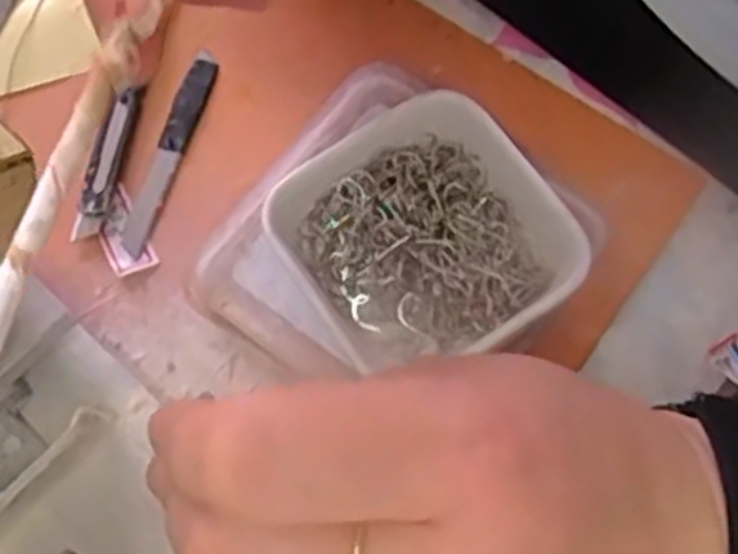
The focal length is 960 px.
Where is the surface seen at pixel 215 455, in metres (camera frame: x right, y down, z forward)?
(-0.024, 0.028, 0.150)

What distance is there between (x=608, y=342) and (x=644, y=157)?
7.0 centimetres

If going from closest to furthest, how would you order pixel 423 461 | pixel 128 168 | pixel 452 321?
pixel 423 461
pixel 452 321
pixel 128 168

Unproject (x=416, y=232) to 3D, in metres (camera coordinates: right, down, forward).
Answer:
(0.015, -0.014, 0.308)

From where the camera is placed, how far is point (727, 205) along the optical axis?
1.091 feet

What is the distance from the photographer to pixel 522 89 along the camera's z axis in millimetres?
348

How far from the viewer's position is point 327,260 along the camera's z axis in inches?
12.34

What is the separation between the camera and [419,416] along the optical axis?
0.16 metres

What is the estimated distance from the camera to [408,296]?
30.9cm

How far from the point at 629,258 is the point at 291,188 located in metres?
0.12

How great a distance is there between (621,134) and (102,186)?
18.4 centimetres

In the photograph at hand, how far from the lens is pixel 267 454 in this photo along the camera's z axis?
5.93 inches

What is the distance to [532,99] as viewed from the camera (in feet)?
1.14

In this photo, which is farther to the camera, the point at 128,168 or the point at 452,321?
the point at 128,168

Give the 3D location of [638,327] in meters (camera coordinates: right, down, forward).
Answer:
(0.090, 0.017, 0.321)

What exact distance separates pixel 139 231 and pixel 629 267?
0.17 m

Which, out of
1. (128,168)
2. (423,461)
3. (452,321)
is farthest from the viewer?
(128,168)

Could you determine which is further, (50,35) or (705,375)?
(50,35)

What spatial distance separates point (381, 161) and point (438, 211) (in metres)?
0.03

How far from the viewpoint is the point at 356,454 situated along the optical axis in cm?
15.5

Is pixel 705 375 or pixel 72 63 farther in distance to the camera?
pixel 72 63

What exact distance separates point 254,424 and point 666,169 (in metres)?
0.23

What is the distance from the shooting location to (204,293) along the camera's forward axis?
327mm
